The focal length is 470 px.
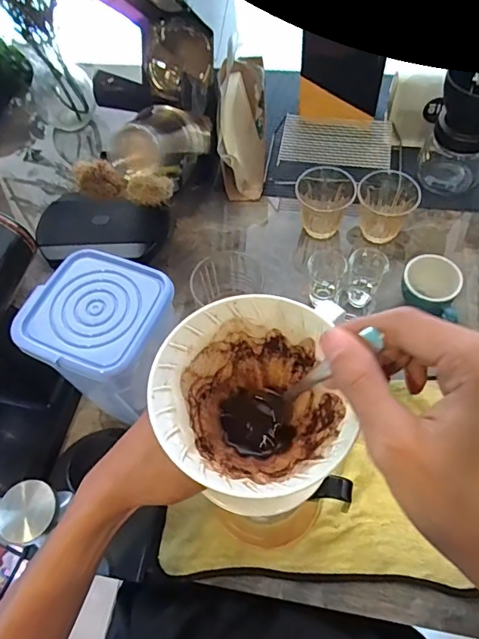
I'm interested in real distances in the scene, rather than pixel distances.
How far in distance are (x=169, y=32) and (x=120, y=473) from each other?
1.857 ft

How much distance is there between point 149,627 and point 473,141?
2.105 ft

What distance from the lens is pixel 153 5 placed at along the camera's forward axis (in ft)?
1.902

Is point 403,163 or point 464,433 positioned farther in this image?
point 403,163

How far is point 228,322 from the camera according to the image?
28.7 cm

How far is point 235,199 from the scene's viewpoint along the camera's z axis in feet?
2.264

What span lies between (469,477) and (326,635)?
1.000ft

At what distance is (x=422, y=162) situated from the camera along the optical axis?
671 millimetres

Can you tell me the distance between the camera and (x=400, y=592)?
17.18 inches

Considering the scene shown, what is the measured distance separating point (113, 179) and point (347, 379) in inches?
15.71

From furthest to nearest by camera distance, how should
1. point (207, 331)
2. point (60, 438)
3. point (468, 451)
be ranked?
point (60, 438) → point (207, 331) → point (468, 451)

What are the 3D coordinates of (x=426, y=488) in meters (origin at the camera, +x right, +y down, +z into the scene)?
(0.071, 0.064, 0.180)

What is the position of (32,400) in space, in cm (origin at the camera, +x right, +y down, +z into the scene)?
(-23.7, 9.3, 54.0)

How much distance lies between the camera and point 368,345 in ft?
0.692

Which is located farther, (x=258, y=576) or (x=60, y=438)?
(x=60, y=438)

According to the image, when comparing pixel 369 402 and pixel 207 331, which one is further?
pixel 207 331

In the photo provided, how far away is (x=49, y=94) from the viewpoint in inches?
29.52

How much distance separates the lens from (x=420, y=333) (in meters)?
0.195

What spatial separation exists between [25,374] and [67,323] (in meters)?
0.202

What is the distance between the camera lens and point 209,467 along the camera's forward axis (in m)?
0.244

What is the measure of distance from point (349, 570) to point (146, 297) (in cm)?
31.9

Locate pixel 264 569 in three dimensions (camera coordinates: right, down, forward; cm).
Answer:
(2.4, 23.9, 45.1)

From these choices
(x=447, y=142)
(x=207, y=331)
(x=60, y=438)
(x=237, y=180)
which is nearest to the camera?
(x=207, y=331)
